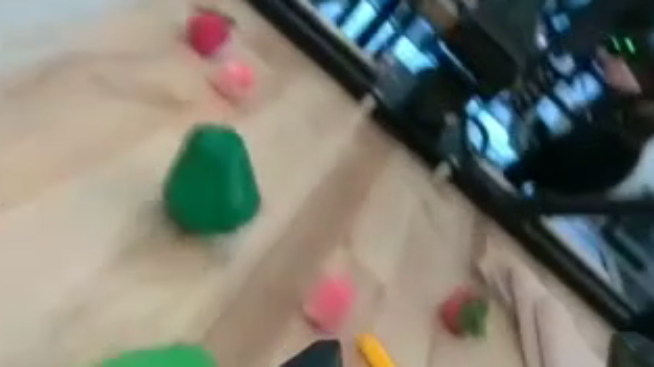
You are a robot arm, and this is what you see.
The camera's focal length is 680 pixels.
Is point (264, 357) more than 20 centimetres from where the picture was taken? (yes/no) Yes
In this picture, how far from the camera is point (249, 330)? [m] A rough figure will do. 0.34 metres
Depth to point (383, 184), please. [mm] 608 millimetres
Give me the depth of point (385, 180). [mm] 621 millimetres
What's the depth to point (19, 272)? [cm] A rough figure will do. 28 centimetres
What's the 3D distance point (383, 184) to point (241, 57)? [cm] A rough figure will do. 16 centimetres
